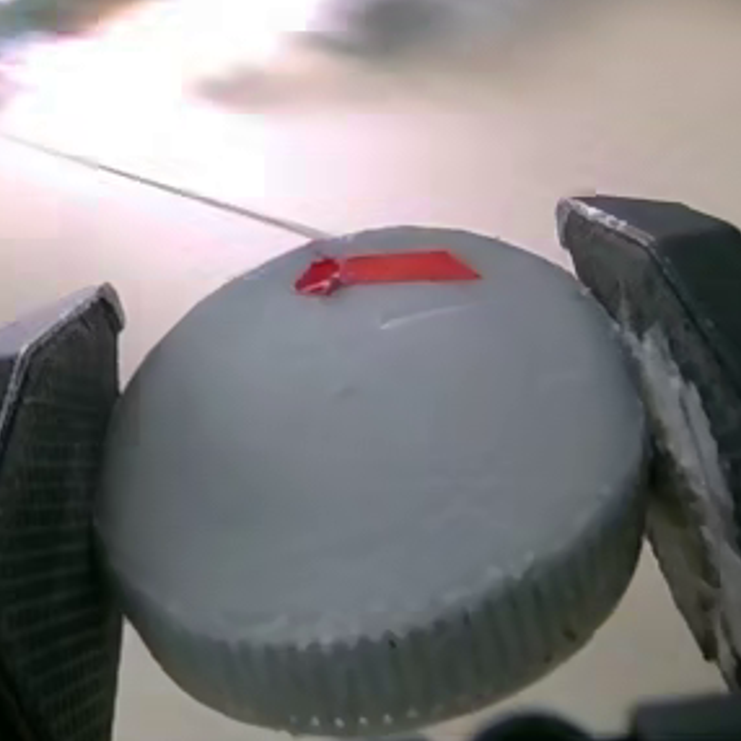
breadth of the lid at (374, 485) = 42 millimeters
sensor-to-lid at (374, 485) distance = 76 millimeters
